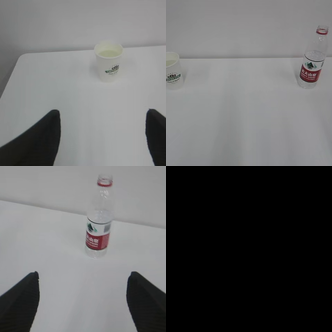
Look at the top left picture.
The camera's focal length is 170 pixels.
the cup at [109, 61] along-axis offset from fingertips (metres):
0.36
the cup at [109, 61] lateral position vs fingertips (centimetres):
right by 2
